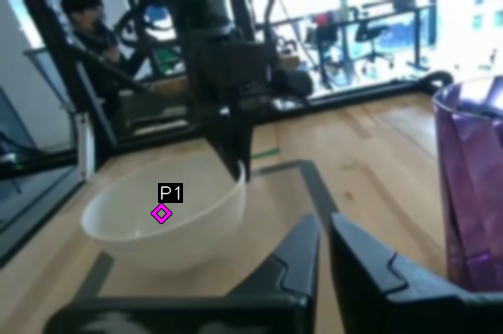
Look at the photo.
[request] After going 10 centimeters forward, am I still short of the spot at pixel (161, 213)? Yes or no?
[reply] yes
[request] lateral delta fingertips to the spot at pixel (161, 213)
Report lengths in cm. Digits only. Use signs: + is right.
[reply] -16.3
